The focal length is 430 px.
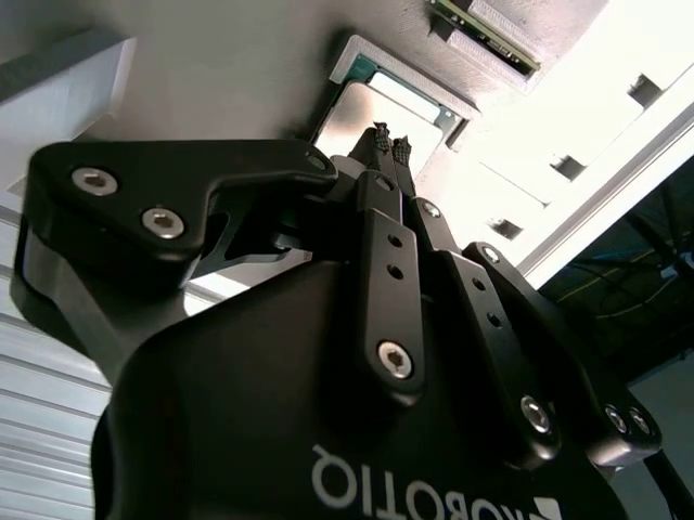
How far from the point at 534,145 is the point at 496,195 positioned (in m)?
0.028

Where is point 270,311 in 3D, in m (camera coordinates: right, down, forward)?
(-0.014, 0.010, 0.079)

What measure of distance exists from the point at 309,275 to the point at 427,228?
1.92 inches

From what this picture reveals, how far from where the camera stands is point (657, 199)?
108.8 cm

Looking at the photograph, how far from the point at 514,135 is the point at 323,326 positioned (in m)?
0.149

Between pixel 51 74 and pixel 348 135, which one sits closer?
pixel 51 74

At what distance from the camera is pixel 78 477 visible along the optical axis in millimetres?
373

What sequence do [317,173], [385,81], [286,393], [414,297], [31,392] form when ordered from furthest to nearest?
[31,392]
[385,81]
[317,173]
[414,297]
[286,393]

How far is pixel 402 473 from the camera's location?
0.216 ft

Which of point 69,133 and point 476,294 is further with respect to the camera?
point 69,133

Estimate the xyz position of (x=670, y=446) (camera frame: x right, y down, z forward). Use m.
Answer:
(0.819, 0.473, 1.067)

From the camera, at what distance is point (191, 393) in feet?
0.196

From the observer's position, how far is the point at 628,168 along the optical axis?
0.198 metres

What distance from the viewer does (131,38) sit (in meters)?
0.155

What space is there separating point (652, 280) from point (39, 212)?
1570 mm

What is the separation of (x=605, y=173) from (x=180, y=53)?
0.192 m

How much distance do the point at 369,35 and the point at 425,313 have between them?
0.370 ft

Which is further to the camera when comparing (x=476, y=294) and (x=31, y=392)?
(x=31, y=392)

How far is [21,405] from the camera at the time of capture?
303 millimetres

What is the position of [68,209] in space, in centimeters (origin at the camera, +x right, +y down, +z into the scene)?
(-4.6, -0.8, 7.1)

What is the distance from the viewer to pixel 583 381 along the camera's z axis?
95 millimetres

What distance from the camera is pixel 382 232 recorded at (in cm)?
10.3

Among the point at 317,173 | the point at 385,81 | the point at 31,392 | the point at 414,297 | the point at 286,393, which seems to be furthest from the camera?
the point at 31,392
